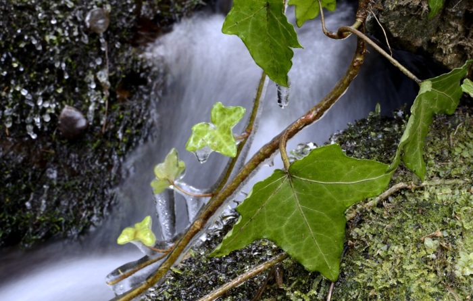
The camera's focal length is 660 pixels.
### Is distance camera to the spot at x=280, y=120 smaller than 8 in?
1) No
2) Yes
1)

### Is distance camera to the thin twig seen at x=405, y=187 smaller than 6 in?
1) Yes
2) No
2)

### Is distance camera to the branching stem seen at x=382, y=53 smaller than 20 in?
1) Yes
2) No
1)

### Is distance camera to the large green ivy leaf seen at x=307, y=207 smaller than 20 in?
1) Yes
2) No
1)

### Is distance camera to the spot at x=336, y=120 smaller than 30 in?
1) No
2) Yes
2)

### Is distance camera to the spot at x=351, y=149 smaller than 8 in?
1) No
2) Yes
1)

